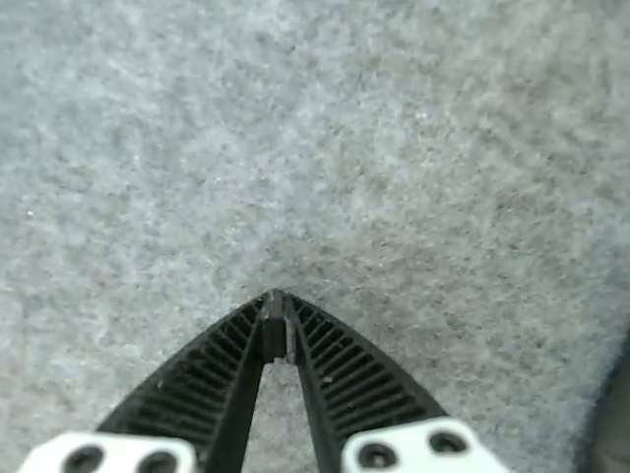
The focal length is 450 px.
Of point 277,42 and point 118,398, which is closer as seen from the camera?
point 277,42

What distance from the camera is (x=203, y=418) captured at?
0.082m

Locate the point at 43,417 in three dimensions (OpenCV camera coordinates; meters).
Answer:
(-0.075, 0.053, 0.128)

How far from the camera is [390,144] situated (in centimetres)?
11.1

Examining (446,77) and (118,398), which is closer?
(446,77)

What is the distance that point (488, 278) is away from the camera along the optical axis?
11.9 centimetres

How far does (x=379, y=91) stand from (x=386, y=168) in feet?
0.061

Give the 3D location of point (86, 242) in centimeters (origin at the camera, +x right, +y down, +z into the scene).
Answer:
(-5.6, 0.3, 11.6)

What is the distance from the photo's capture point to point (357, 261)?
118mm

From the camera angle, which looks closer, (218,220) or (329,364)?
(329,364)

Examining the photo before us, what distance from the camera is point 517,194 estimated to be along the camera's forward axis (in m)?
0.114

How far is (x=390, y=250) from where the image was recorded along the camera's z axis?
11.7 centimetres

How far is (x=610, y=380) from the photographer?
0.417 ft

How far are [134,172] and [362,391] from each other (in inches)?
2.94

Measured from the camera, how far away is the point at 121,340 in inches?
4.82

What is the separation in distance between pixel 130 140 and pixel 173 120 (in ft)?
0.039

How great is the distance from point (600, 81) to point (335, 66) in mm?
64

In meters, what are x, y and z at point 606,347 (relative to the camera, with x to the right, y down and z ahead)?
(0.084, 0.032, 0.125)

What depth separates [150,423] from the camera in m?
0.080

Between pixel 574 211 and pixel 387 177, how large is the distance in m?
0.049

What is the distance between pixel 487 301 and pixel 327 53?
3.00 inches
